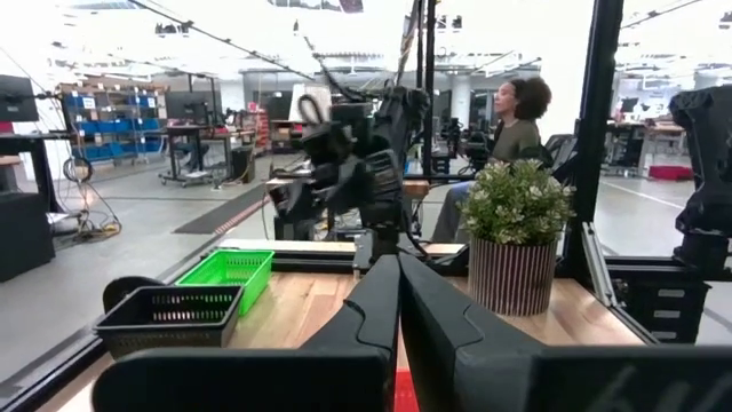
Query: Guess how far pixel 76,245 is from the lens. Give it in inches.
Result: approx. 124.2 in
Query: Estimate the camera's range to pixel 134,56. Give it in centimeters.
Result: approx. 469.4 cm
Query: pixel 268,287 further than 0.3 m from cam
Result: yes
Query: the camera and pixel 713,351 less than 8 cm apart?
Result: yes
